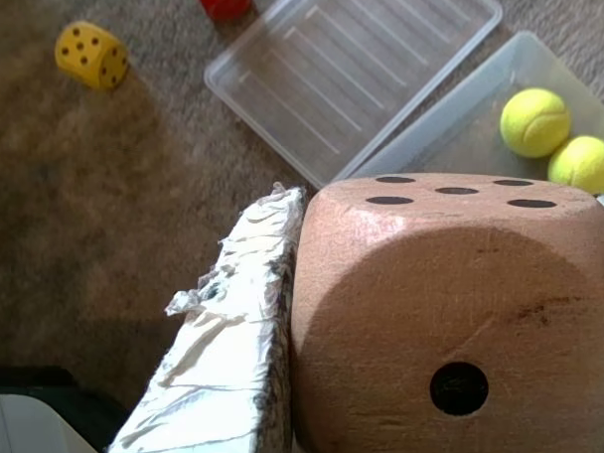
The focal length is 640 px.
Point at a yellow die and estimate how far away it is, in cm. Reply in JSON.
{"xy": [89, 54], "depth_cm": 63.9}
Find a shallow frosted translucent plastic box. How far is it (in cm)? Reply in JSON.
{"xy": [368, 32], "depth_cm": 69.2}
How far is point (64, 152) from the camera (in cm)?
68.0
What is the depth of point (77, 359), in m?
0.651
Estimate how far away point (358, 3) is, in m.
0.697
